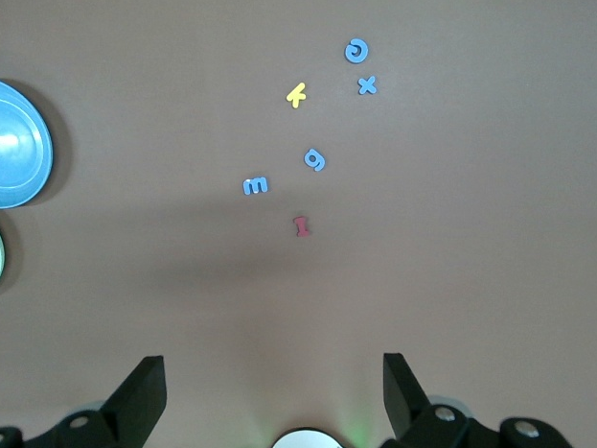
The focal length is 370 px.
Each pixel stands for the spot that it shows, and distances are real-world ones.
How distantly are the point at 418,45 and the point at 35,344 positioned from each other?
0.826m

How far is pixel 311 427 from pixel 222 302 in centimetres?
29.8

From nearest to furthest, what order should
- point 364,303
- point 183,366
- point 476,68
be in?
point 476,68 → point 364,303 → point 183,366

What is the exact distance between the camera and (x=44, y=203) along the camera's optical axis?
2.002ft

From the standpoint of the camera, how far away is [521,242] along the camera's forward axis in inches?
23.45

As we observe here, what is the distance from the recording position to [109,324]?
659 mm

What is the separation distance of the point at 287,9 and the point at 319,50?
73 millimetres

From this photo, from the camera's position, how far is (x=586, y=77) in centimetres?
53.5

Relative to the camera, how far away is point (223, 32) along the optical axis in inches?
21.24

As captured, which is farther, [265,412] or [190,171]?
[265,412]

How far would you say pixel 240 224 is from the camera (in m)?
0.607

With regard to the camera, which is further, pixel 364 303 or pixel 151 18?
pixel 364 303

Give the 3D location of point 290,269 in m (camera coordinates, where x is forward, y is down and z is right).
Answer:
(0.621, 0.075, -0.013)

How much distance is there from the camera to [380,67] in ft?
1.782

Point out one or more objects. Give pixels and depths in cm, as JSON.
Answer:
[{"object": "blue plate", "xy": [14, 143], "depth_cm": 58.3}]

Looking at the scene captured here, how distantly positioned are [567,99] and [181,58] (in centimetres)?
57.5

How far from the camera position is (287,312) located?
64.0 cm

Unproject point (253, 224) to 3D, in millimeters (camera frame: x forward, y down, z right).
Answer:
(606, 2, -74)
